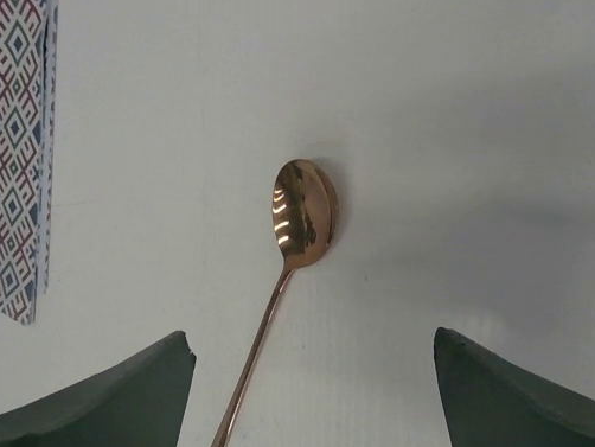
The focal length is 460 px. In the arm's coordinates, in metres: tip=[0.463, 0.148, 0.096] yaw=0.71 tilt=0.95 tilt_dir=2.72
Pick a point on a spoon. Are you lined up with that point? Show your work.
Spoon: at (305, 199)
Spot straight below the gripper: (398, 317)
Gap right in the picture: about -0.035 m
Gap up in the picture: about 0.053 m
Picture right, in the arm's axes = (cos(yaw), sin(yaw)) = (cos(0.71), sin(0.71)) = (0.758, 0.652)
Picture up, in the arm's axes = (-sin(yaw), cos(yaw)) = (-0.652, 0.758)
Move = gap right * picture right + gap up * picture up = -0.035 * (0.758, 0.652) + 0.053 * (-0.652, 0.758) = (-0.061, 0.017) m
New position = tip + move = (0.463, 0.148) + (-0.061, 0.017) = (0.402, 0.165) m
Distance to move = sqrt((-0.061)^2 + 0.017^2) = 0.063 m
Lined up (within 0.02 m)? 0.063 >= 0.02, so no
